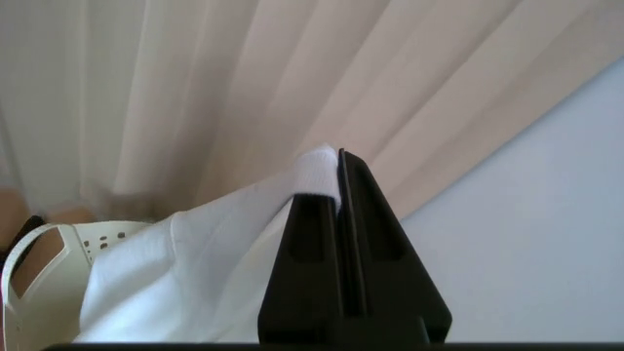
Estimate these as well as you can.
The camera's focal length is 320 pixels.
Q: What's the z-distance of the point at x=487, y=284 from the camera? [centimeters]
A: 64.5 centimeters
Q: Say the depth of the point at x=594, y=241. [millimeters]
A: 500 millimeters
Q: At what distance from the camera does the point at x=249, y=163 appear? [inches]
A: 31.1 inches
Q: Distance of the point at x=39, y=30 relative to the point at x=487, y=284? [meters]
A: 0.971 meters
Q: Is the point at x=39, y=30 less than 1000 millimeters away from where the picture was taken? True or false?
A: True
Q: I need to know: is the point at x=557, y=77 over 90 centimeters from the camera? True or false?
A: False
